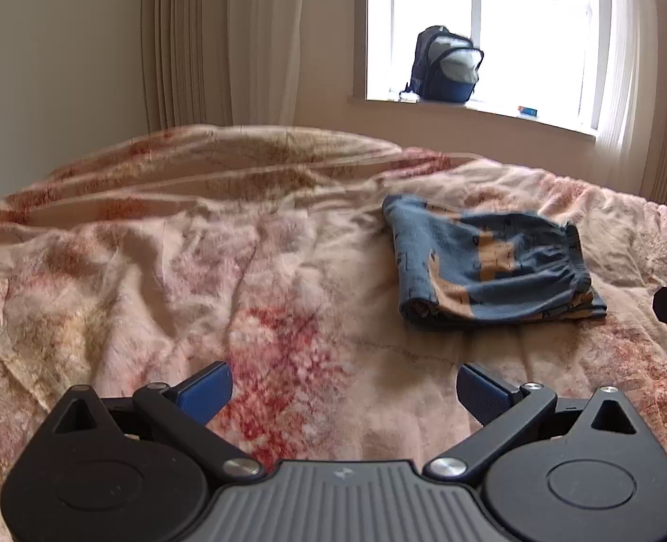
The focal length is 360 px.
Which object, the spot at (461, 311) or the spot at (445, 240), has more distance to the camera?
spot at (445, 240)
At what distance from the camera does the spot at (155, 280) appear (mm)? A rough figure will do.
333
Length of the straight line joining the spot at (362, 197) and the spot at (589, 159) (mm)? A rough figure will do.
1681
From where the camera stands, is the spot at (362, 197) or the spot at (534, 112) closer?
spot at (362, 197)
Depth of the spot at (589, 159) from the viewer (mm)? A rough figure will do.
1437
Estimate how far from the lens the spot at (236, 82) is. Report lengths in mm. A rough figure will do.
1768
